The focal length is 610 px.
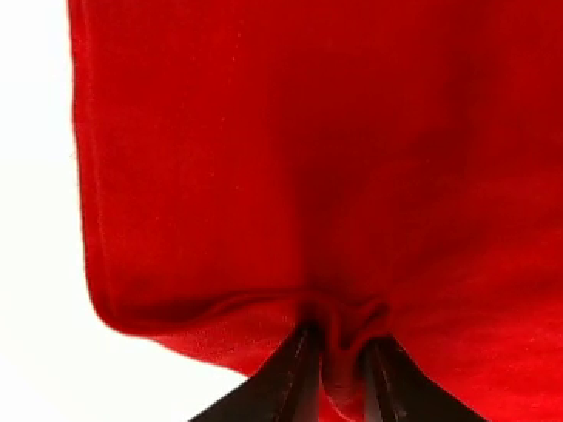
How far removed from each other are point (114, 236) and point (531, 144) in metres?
0.08

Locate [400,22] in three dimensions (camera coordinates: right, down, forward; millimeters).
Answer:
(18, -29, 93)

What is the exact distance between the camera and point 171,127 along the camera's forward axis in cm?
10.9

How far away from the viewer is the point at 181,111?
0.11 meters

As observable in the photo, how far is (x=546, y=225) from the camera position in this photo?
0.365ft

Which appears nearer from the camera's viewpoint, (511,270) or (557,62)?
(557,62)

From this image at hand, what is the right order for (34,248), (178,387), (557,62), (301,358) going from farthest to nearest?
1. (178,387)
2. (34,248)
3. (301,358)
4. (557,62)

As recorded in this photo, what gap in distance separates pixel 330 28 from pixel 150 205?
49 mm

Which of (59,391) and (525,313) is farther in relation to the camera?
(59,391)

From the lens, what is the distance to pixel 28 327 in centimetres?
15.7

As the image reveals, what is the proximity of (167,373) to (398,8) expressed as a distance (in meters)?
0.12

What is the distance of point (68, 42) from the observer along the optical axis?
10.1 centimetres

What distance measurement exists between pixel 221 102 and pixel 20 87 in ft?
0.11

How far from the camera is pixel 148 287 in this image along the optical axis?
0.430 ft

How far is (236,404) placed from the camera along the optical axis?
9.1cm

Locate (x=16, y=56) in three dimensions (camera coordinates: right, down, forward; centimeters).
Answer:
(-4.2, -2.5, 10.3)

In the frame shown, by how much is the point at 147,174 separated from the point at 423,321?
0.218 ft

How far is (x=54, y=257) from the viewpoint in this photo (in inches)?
5.40

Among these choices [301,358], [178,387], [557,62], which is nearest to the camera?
[557,62]

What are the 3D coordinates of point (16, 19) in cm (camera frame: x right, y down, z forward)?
(-4.1, -2.9, 9.9)

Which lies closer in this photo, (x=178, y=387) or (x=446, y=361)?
(x=446, y=361)

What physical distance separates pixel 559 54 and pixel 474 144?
0.02 metres

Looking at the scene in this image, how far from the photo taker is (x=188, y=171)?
11.5 cm
